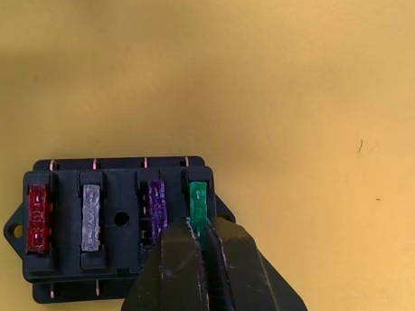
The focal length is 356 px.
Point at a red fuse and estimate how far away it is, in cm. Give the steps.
Pixel: (38, 220)
Opposite edges: (38, 253), (40, 183)
Apparent size = √((40 − 38)² + (253 − 183)²) = 70 px
True size ≈ 2.2 cm
Depth = focal length × true size ÷ apparent size = 356 × 2.2 ÷ 70 = 11.2 cm
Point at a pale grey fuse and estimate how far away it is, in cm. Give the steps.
Pixel: (92, 218)
Opposite edges: (90, 184), (90, 251)
Apparent size = 251 − 184 = 67 px
True size ≈ 2.2 cm
Depth = focal length × true size ÷ apparent size = 356 × 2.2 ÷ 67 = 11.7 cm
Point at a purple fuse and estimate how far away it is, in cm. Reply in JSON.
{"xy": [156, 211], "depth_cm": 11.5}
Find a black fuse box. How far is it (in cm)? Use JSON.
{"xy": [115, 229], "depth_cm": 11.7}
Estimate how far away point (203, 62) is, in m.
0.14
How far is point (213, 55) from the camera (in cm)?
14.6
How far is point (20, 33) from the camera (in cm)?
14.1
